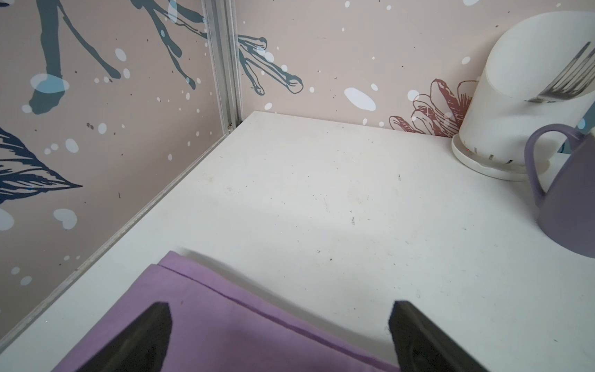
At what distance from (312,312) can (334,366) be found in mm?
39

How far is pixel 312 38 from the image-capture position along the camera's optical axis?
420 mm

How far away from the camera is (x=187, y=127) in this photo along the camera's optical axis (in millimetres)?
406

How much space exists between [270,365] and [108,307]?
146mm

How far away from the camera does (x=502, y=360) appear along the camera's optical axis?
0.599 ft

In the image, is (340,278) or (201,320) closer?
(201,320)

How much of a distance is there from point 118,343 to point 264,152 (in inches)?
13.06

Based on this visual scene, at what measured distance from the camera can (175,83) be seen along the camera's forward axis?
0.36 metres

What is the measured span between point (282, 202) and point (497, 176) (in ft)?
1.00

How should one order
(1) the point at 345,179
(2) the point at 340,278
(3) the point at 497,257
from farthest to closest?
1. (1) the point at 345,179
2. (3) the point at 497,257
3. (2) the point at 340,278

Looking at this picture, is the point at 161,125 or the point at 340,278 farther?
the point at 161,125

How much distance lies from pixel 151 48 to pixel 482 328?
0.47m

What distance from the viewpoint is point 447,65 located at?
0.40 metres

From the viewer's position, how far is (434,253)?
25.0 cm

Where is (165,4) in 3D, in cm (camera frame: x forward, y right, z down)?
(31.6, -19.1, -24.5)

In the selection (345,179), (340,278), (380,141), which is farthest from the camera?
(380,141)

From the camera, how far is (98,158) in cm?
26.7

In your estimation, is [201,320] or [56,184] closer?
[201,320]

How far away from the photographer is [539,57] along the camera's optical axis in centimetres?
32.8

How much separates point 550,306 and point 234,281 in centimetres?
27.2

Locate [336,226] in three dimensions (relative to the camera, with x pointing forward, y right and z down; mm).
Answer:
(271, 43, 43)

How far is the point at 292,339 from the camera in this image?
17.9cm

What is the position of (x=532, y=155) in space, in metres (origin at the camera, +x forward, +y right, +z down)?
(0.286, 0.269, -0.033)
